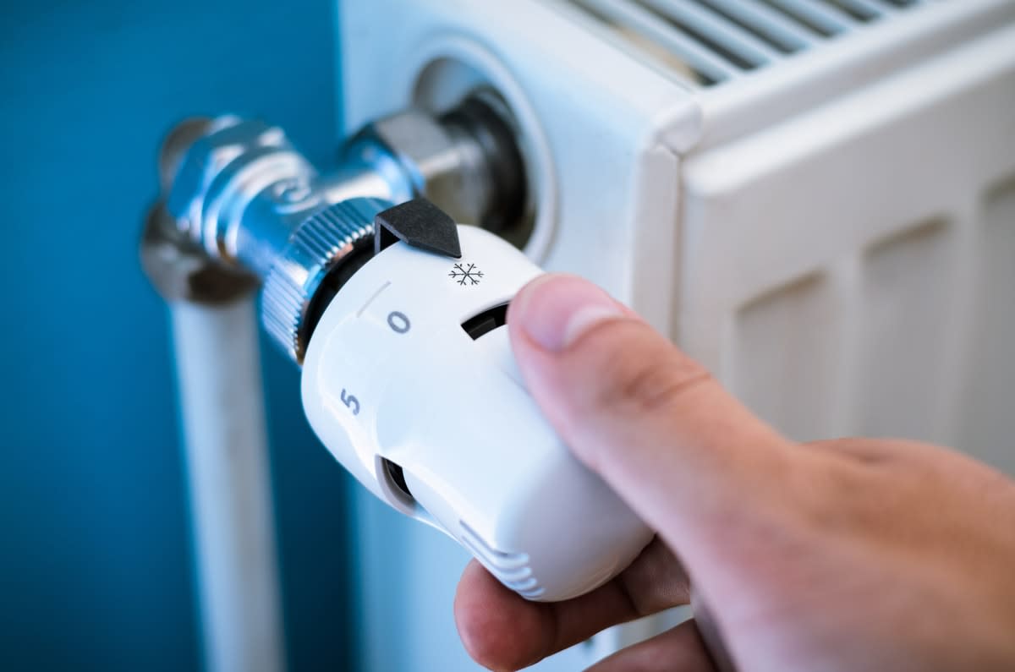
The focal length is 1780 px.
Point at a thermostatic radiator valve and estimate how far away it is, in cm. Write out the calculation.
Location: (399, 325)
Endpoints: (233, 117), (598, 585)
Apparent size = √((598 − 233)² + (585 − 117)²) = 594 px
True size ≈ 10.2 cm
Depth = focal length × true size ÷ apparent size = 1780 × 10.2 ÷ 594 = 30.6 cm
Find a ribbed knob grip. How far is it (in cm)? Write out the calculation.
Location: (311, 267)
Endpoints: (269, 334), (356, 198)
Apparent size = √((356 − 269)² + (334 − 198)²) = 161 px
True size ≈ 3.0 cm
Depth = focal length × true size ÷ apparent size = 1780 × 3.0 ÷ 161 = 33.2 cm
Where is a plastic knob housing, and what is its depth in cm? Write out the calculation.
Location: (461, 417)
Endpoints: (354, 274), (585, 591)
Apparent size = √((585 − 354)² + (591 − 274)²) = 392 px
True size ≈ 6.4 cm
Depth = focal length × true size ÷ apparent size = 1780 × 6.4 ÷ 392 = 29.1 cm
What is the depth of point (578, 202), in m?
0.38
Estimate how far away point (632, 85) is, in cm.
36.0
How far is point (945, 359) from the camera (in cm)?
44.3
